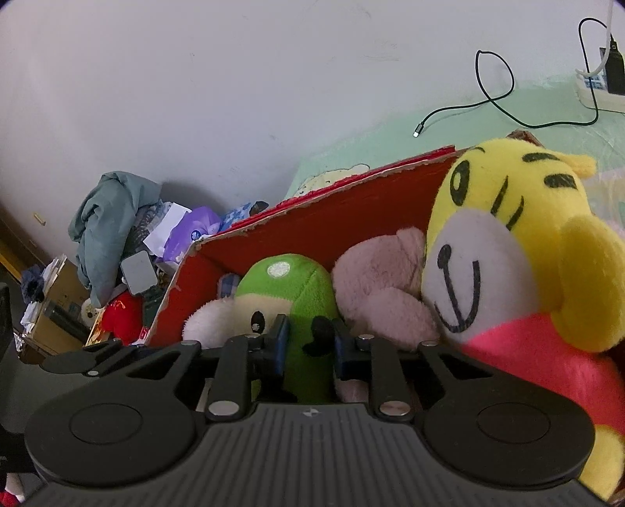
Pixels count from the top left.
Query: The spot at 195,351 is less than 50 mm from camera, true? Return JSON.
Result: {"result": false}
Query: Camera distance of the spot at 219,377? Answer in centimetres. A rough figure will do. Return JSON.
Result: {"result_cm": 7}
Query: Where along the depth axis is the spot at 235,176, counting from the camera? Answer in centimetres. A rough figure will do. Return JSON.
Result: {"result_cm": 70}
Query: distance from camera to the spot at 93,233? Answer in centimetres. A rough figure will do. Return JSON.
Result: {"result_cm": 51}
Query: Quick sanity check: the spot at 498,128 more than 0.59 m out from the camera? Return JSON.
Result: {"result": false}
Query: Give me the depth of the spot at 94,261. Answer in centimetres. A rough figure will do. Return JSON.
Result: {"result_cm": 52}
